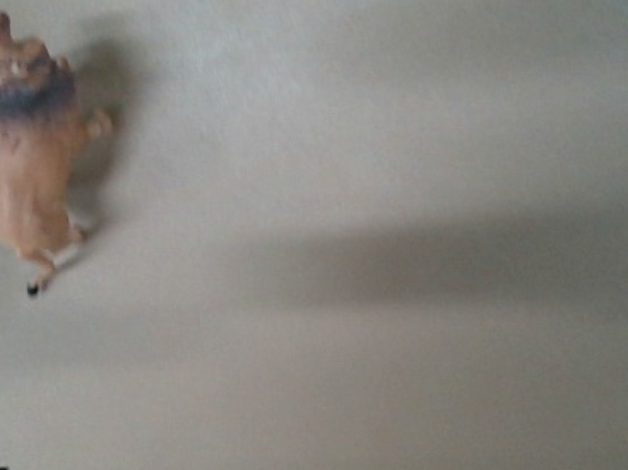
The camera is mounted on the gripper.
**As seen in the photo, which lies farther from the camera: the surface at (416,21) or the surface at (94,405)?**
The surface at (94,405)

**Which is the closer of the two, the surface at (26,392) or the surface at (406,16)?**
The surface at (406,16)

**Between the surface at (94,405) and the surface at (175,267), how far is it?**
~9.0 centimeters

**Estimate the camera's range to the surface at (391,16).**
~26.6 centimeters

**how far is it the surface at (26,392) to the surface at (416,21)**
~25.8 centimeters

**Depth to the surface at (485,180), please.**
~27.8 centimeters

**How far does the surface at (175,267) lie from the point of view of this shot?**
~30.2 centimeters

